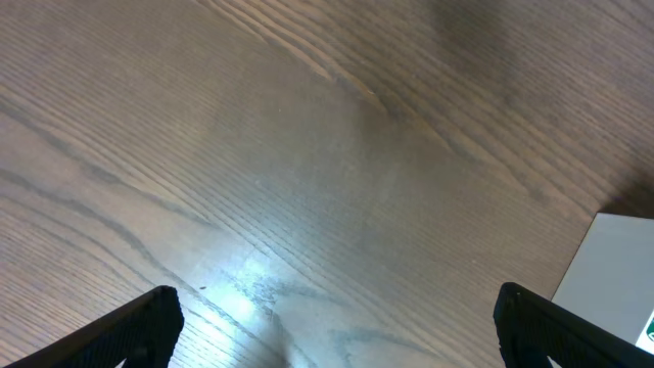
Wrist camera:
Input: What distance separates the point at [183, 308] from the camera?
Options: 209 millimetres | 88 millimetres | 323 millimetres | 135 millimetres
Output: 323 millimetres
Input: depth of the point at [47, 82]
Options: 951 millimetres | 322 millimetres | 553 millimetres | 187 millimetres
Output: 322 millimetres
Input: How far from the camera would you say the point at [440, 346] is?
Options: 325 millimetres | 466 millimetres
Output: 325 millimetres
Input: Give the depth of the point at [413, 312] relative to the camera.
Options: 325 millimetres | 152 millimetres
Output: 325 millimetres
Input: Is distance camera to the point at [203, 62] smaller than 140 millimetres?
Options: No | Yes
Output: No
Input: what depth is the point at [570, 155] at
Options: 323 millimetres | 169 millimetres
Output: 323 millimetres
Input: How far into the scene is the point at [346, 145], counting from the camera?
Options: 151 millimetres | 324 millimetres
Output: 324 millimetres
